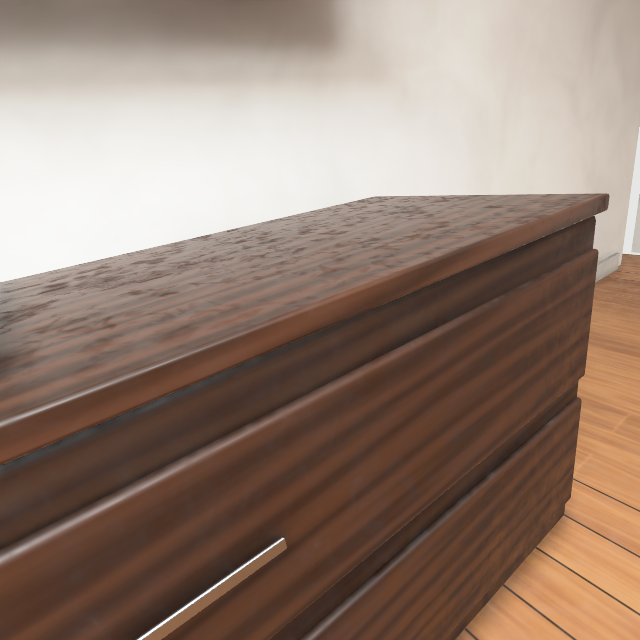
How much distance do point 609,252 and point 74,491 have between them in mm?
2891

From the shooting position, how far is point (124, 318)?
1.405 ft

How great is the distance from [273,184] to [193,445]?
0.837 m

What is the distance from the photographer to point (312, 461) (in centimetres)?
42.7

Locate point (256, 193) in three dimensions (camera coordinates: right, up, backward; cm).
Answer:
(-15.9, 31.6, -103.9)

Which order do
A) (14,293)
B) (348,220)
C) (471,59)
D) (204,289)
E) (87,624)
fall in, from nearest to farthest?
(87,624) < (204,289) < (14,293) < (348,220) < (471,59)

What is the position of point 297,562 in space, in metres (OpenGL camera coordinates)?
(-0.024, -0.261, -0.448)

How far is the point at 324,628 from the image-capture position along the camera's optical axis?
0.506m

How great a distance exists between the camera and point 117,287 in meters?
0.561

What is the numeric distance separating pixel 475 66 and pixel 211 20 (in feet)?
3.102

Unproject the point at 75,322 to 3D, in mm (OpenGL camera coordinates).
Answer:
(-258, -3, -438)

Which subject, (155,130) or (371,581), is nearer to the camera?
(371,581)

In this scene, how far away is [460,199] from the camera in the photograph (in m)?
0.891

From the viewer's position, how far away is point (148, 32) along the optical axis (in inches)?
32.53

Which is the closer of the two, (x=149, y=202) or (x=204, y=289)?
(x=204, y=289)

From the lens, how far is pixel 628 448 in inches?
46.14

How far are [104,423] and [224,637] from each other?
0.860ft

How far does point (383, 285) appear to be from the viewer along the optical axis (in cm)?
43.9

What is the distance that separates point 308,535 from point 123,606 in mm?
185

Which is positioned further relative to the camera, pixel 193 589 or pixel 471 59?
pixel 471 59

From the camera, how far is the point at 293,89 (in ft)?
3.399

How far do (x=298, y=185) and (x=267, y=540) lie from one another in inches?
35.43

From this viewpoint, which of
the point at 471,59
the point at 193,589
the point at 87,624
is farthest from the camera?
the point at 471,59
